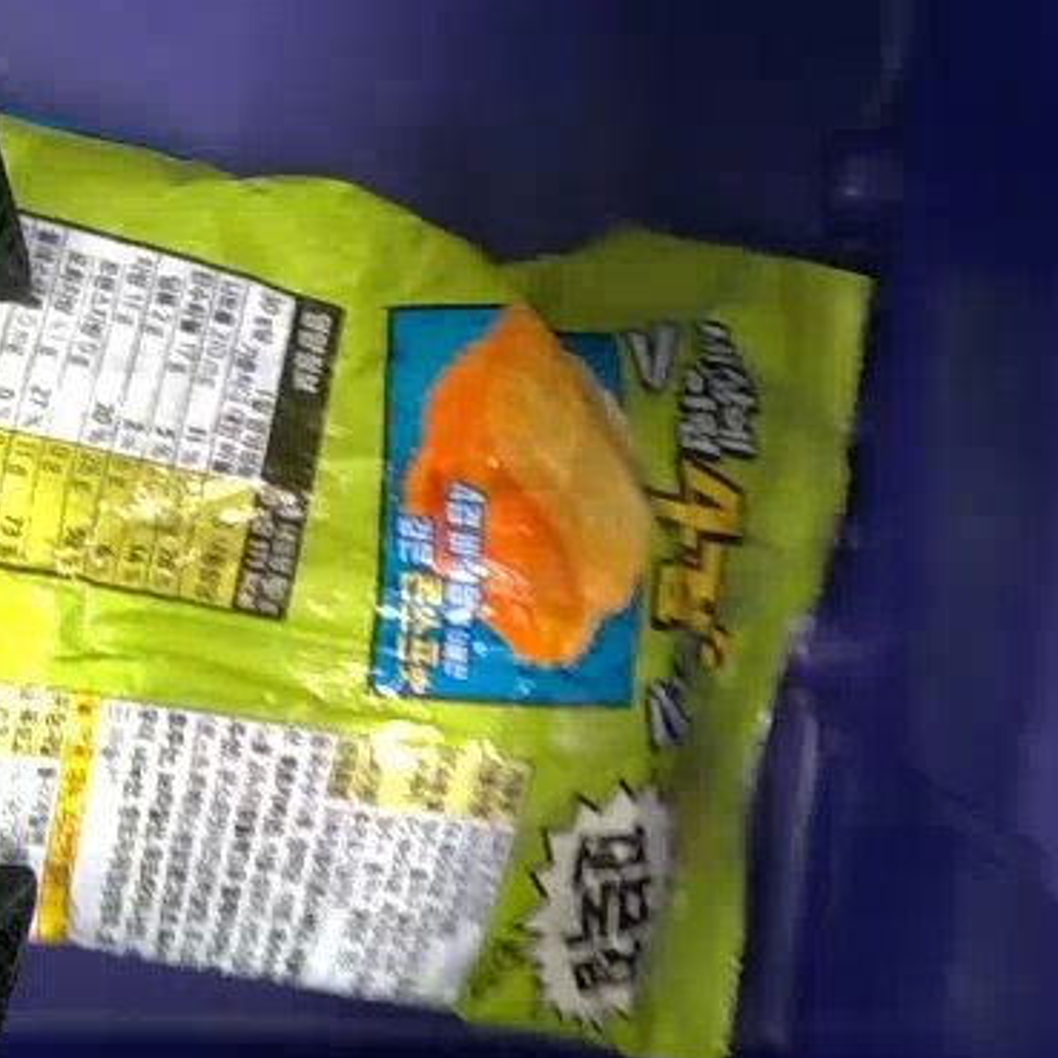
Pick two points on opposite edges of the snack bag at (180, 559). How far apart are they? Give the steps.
Actual size ~ 13.8 cm
Opposite edges: (146, 958), (214, 169)
Size in the image = sqrt((214 - 146)**2 + (958 - 169)**2) = 792 px
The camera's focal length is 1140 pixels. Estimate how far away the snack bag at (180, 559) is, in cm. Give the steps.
Distance from the camera = focal length * actual size / size in the image = 1140 * 13.8 / 792 = 19.9 cm
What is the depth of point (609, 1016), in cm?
22.7
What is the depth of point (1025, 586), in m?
0.189
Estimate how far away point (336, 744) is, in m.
0.196
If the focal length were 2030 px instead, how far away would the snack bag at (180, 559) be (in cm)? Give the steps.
Distance from the camera = focal length * actual size / size in the image = 2030 * 13.8 / 792 = 35.4 cm
